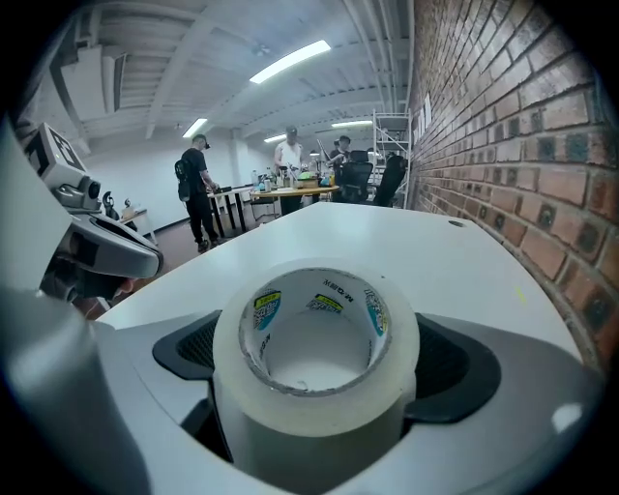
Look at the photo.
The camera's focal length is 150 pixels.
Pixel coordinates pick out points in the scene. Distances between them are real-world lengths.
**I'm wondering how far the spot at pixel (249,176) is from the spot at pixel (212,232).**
The distance is about 3.59 meters.

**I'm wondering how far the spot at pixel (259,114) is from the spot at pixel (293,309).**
The distance is about 4.94 meters.

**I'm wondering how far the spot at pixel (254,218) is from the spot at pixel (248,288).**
The distance is about 3.32 meters.

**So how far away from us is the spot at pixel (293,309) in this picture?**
Maybe 0.11 meters.

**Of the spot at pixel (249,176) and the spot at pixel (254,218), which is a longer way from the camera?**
Farther: the spot at pixel (249,176)

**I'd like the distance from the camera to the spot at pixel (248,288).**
0.10 meters from the camera.

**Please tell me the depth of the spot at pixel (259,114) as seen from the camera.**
The camera is 3.13 meters from the spot at pixel (259,114).

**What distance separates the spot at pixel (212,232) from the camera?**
Its depth is about 1.82 meters.

